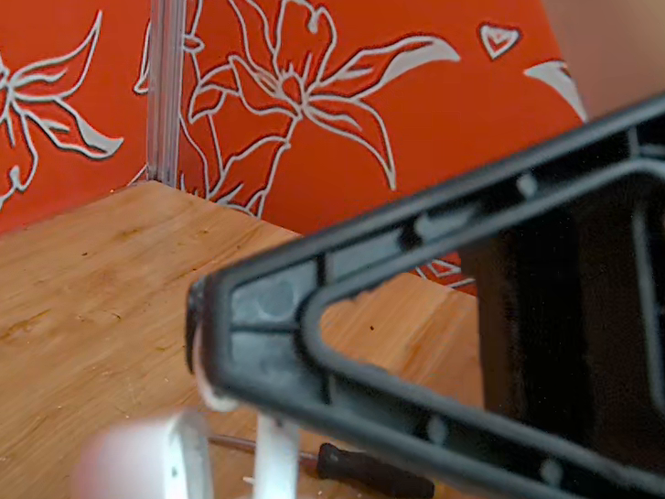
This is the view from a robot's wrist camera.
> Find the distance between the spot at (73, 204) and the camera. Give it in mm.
794 millimeters
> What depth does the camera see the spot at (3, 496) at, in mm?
367 millimeters
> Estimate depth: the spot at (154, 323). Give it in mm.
563 millimeters
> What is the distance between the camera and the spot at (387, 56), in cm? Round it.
76 centimeters
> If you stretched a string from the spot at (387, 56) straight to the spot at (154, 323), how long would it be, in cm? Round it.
42 centimeters
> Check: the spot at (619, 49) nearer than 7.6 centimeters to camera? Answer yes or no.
no
